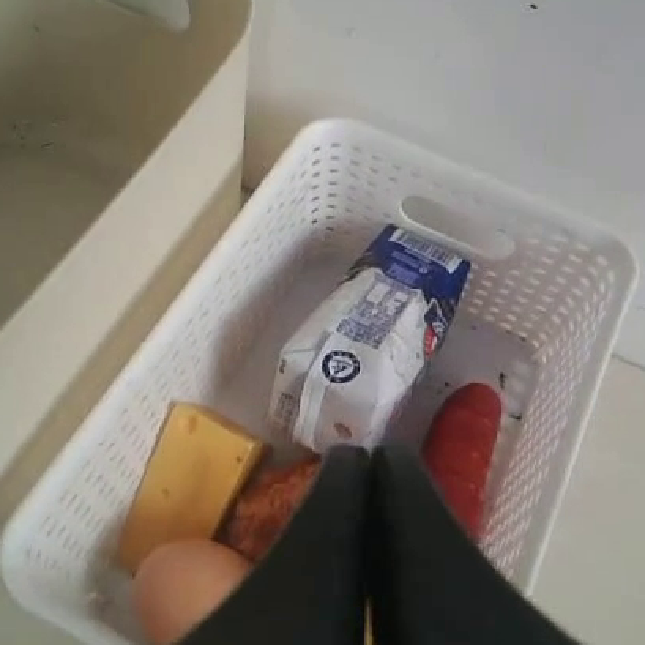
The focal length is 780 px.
The egg, when compared with the milk carton near (354, 363) in the photo, sits on the left.
The horizontal direction the white basket near (543, 308) must move in the image to reach the egg is left.
Since the egg won't move, the sausage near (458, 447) must go to the left in the image to meet it.
For the egg versus the white basket near (543, 308) in the camera frame, the vertical direction is down.
Looking at the image, the egg is positioned relative to the sausage in this vertical direction: down.
The vertical direction in the picture that takes the milk carton near (354, 363) to the egg is down.
